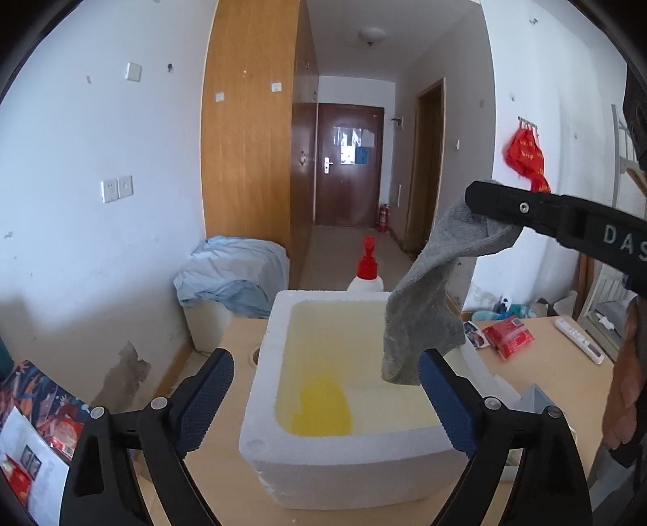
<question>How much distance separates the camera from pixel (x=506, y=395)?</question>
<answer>11.4 inches.</answer>
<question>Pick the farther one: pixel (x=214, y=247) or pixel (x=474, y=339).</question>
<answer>Pixel (x=214, y=247).</answer>
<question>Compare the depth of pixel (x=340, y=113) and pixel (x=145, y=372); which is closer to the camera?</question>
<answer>Pixel (x=145, y=372).</answer>
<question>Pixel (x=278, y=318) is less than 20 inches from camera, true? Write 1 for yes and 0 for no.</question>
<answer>1</answer>
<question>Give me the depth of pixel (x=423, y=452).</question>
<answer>4.1 inches.</answer>
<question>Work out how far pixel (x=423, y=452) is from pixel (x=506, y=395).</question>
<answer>12.5 inches.</answer>
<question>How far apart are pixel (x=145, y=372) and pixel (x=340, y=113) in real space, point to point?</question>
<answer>155.4 inches.</answer>
